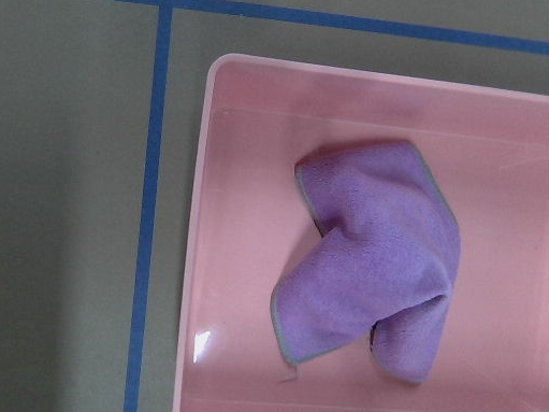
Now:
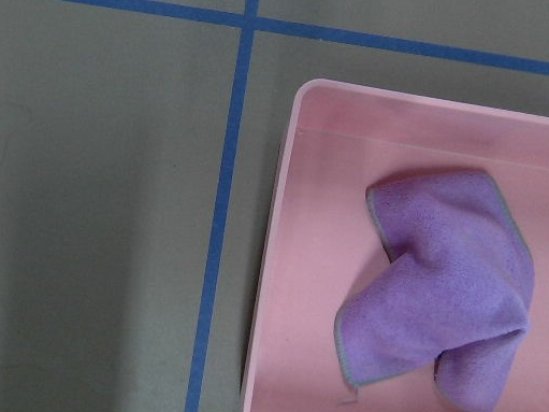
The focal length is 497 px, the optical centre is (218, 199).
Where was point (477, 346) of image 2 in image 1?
[406, 315]
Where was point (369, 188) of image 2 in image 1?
[297, 165]
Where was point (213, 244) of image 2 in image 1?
[143, 231]
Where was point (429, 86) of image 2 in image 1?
[351, 59]
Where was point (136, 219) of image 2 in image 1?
[61, 211]
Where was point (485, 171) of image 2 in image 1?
[409, 142]
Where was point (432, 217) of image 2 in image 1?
[357, 190]
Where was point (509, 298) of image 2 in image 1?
[431, 265]
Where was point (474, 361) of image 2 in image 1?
[404, 330]
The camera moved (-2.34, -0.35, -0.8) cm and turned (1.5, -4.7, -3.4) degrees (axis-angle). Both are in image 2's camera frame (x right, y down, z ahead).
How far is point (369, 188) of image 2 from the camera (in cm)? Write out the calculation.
Match in image 1: (297, 165)
Lens distortion: small
Without the rotation = (297, 165) rotated by (-1.5, 4.7, 3.4) degrees = (341, 184)
Parallax in x = 341 - 369 = -28 px
Pixels from centre = 341 - 218 = 123 px
Depth = (focal length * move right - pixels from centre * move ahead) / parallax = (497 * (-2.34) - 123 * (-0.8)) / (-28) = (-1162.98 - (-98.4)) / (-28) = -1064.58 / (-28) = 38.0 cm
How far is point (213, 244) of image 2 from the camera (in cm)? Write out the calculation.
Match in image 1: (143, 231)
Lens distortion: small
Without the rotation = (143, 231) rotated by (-1.5, 4.7, 3.4) degrees = (182, 240)
Parallax in x = 182 - 213 = -31 px
Pixels from centre = 182 - 218 = -36 px
Depth = (focal length * move right - pixels from centre * move ahead) / parallax = (497 * (-2.34) - (-36) * (-0.8)) / (-31) = (-1162.98 - 28.8) / (-31) = -1191.78 / (-31) = 38.4 cm
